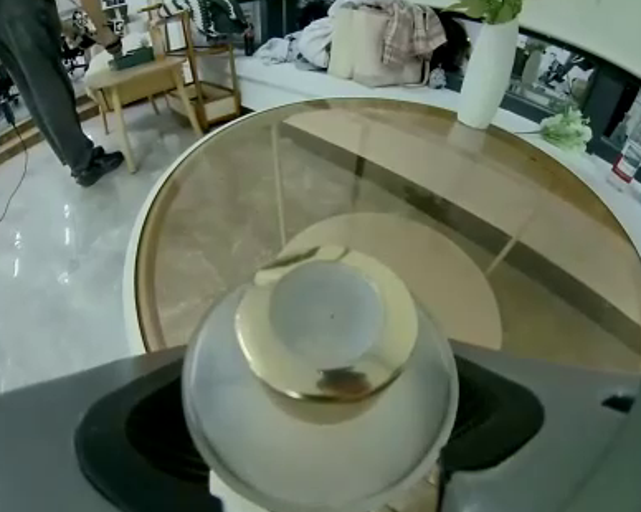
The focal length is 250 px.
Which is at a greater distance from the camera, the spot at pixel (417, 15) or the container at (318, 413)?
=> the spot at pixel (417, 15)
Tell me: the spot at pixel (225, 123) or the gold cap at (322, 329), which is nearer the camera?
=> the gold cap at (322, 329)
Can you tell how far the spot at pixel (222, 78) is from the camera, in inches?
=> 53.1 inches
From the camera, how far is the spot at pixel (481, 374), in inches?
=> 3.1 inches
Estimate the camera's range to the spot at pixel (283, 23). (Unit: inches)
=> 45.7 inches
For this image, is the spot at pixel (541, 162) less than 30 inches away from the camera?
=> yep
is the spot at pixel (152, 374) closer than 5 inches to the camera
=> yep
